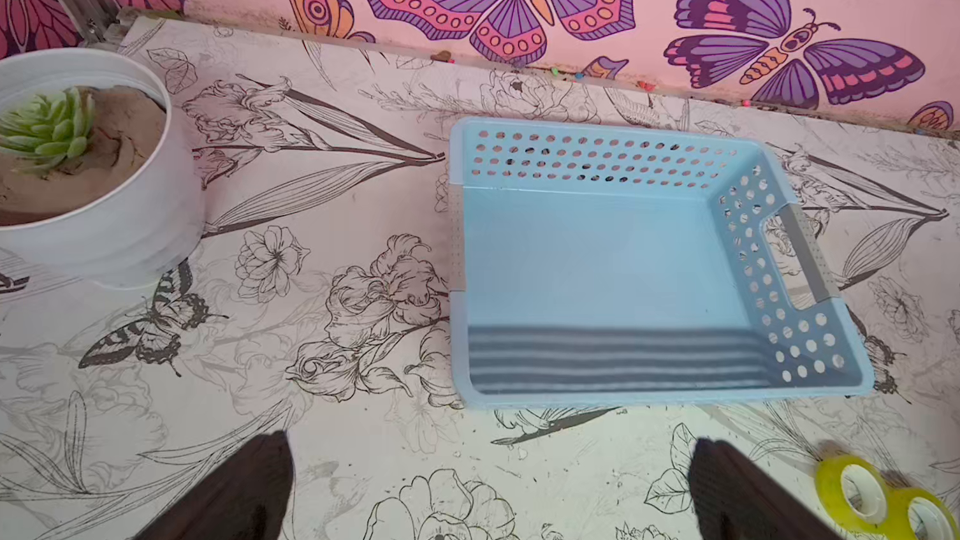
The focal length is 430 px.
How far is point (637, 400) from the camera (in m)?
0.276
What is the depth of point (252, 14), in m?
0.500
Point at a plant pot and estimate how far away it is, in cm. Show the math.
Location: (115, 243)
Endpoints: (20, 257), (106, 52)
Span in pixels = √((106 − 20)² + (257 − 52)²) = 222 px
Real span ≈ 13.4 cm
Depth = focal length × real span / span in pixels = 430 × 13.4 / 222 = 26.0 cm
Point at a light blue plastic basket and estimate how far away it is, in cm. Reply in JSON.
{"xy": [621, 298], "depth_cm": 38.2}
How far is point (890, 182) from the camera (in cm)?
51.6
